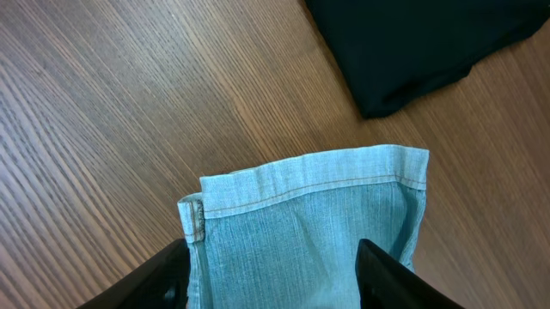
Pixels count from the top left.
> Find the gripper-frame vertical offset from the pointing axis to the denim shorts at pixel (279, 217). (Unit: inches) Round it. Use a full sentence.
The gripper's vertical error to the denim shorts at pixel (279, 217), expressed in its own frame, is 3 inches down.
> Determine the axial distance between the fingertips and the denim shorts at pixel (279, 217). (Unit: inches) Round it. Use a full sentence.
Ignoring sideways offset, the denim shorts at pixel (279, 217) is ahead of the fingertips along the gripper's axis by 4 inches.
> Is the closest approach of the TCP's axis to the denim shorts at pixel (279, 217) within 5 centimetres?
No
